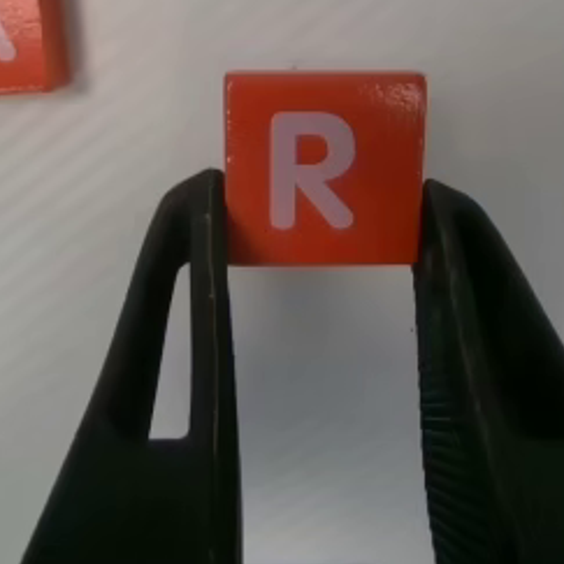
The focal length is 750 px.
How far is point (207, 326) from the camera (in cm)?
9.3
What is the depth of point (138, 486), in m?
0.075
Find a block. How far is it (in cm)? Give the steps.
Pixel: (323, 128)
Endpoints: (226, 168), (421, 168)
Span in the image = 421 - 226 = 195 px
True span: about 2.9 cm
Distance = focal length * true span / span in the image = 750 * 2.9 / 195 = 11.2 cm
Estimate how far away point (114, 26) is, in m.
0.153
